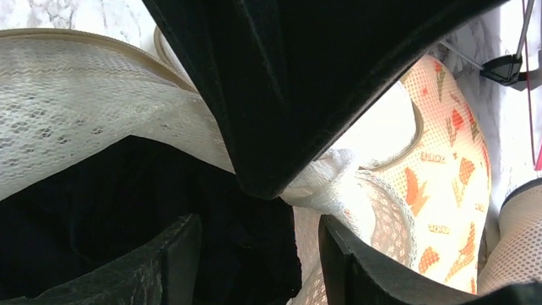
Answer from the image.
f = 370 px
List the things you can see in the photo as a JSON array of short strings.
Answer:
["black gripper parts", "black fabric", "pale mesh-like fabric", "pale item with an orange pattern", "beige textured item", "white surface with grey markings"]
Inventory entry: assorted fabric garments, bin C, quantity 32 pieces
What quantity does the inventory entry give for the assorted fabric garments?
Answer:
32 pieces
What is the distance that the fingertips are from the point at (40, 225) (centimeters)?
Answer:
10.3
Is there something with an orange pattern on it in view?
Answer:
Yes, there is a pale item with an orange pattern on the right.
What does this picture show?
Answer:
A close-up of black gripper parts over a heap of pale and black fabric items, with an orange-patterned piece to the right, on a white, grey-marked surface.
